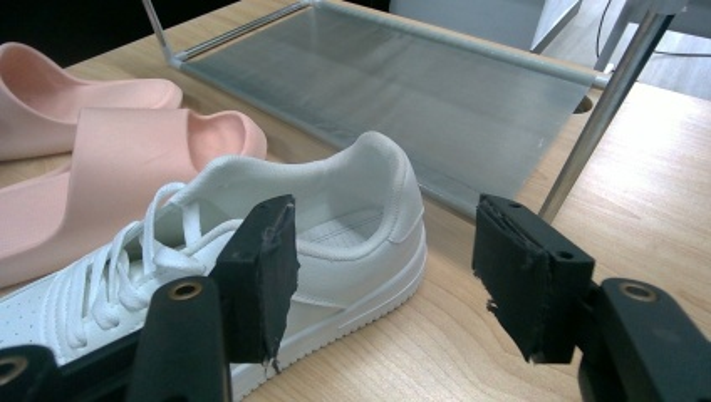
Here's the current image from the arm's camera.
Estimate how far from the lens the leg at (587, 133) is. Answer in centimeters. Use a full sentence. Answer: The z-distance from the camera to the leg at (587, 133) is 18.8 centimeters.
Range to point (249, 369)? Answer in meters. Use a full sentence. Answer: The distance between the lens and point (249, 369) is 0.200 meters.
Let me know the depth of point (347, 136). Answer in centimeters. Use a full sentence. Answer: Point (347, 136) is at a depth of 35.9 centimeters.
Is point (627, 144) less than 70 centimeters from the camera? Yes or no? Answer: Yes
